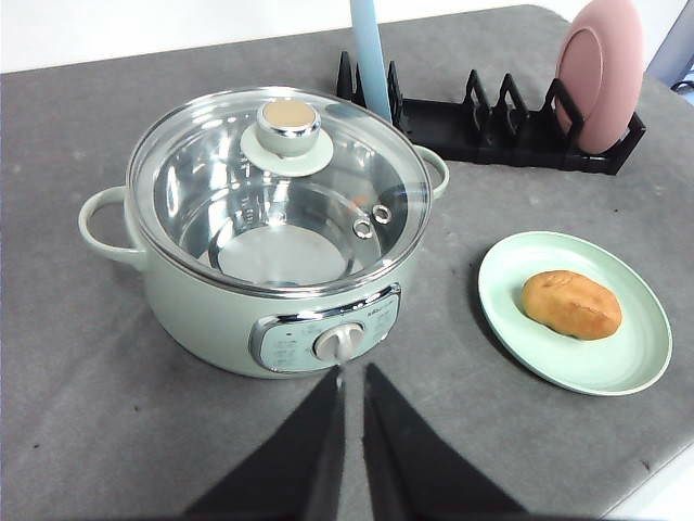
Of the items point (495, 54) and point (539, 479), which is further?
point (495, 54)

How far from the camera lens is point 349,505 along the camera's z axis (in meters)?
0.378

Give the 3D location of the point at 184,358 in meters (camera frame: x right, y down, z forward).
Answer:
(-0.156, 0.088, 0.437)

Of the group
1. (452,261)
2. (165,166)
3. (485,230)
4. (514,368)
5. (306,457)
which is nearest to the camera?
(306,457)

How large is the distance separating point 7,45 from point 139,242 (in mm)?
497

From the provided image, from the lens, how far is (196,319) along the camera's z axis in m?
0.366

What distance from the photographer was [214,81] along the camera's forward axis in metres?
0.724

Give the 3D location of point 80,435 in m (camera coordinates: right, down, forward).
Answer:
(-0.217, 0.137, 0.384)

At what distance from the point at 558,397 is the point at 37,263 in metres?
0.518

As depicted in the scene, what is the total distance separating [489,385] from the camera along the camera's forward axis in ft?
1.525

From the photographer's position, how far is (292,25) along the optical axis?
85.0 cm

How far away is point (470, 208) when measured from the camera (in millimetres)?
628

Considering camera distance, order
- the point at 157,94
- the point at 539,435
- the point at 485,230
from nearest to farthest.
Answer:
the point at 539,435
the point at 485,230
the point at 157,94

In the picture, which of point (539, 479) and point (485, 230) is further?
point (485, 230)

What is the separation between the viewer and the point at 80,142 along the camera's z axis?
1.975ft

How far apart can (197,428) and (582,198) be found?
1.835 feet

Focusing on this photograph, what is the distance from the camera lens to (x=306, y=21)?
0.859 meters

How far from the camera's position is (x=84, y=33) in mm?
685

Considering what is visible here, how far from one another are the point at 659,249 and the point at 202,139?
1.847 feet

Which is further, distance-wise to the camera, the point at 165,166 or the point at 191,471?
the point at 165,166

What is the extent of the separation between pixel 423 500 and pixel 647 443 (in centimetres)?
47.2

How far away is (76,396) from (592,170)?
687mm

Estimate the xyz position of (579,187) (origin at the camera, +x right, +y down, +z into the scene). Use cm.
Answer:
(30.5, -10.1, 69.1)
